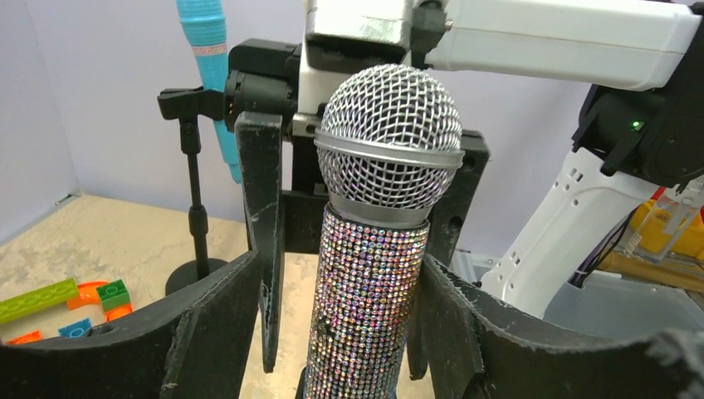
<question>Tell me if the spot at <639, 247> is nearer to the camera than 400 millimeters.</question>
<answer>nope</answer>
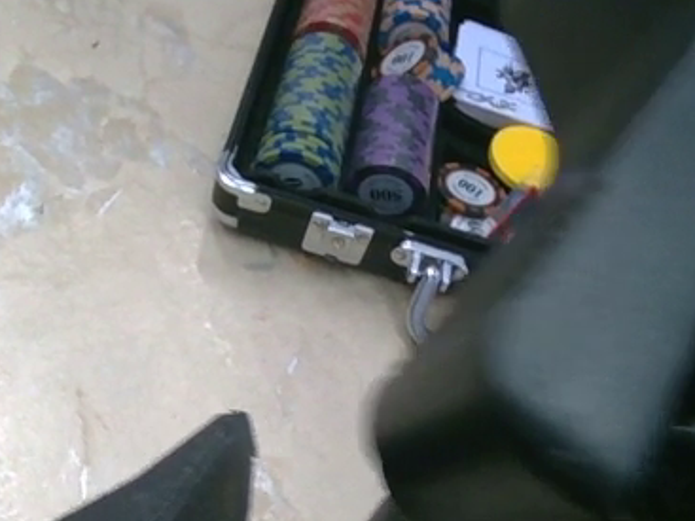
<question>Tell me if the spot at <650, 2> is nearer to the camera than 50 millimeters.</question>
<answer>nope</answer>
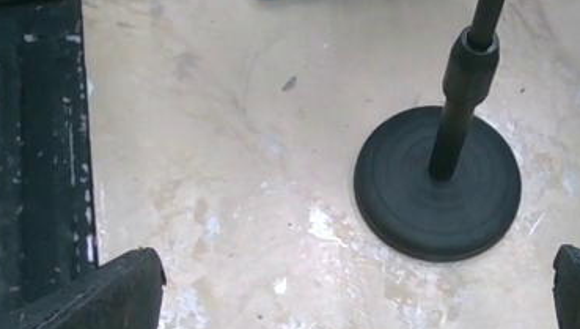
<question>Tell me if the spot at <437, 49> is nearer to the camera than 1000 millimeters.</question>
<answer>yep</answer>
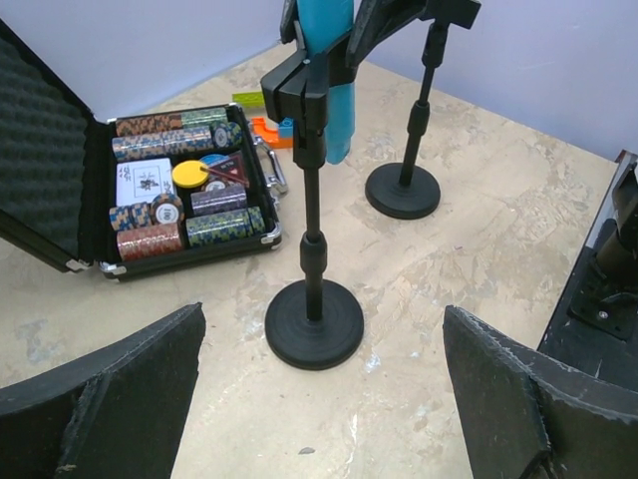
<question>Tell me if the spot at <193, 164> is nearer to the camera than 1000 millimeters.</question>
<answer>yep</answer>
